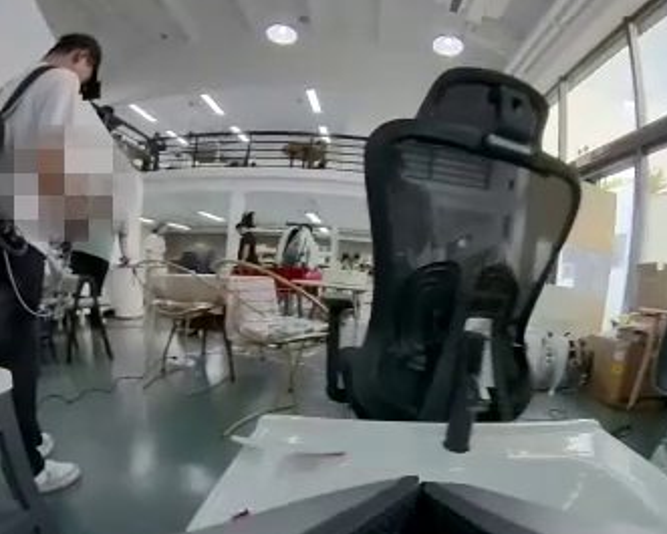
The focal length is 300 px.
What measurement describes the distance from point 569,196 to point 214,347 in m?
2.78

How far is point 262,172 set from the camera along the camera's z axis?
6.36 metres

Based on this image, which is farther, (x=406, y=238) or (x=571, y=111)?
(x=571, y=111)

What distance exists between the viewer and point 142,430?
1277 millimetres

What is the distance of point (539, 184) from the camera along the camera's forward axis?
22.43 inches

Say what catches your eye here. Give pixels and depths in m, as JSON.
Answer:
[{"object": "squeegee", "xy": [287, 454], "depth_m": 0.365}]

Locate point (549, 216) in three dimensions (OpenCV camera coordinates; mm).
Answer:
(481, -139, 594)

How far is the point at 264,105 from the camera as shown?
612.2 cm

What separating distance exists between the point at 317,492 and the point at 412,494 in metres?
0.28

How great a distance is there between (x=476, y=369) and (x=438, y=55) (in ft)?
20.89

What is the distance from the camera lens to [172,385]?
1821 mm

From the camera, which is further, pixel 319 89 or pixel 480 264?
pixel 319 89

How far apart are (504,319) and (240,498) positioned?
0.67 m

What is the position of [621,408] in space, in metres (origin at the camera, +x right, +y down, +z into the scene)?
(1.893, 0.878, 1.285)

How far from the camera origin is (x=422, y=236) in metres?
0.61

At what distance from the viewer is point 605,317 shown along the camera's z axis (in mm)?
2272

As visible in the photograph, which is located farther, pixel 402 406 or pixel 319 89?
pixel 319 89

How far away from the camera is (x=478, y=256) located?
24.55 inches
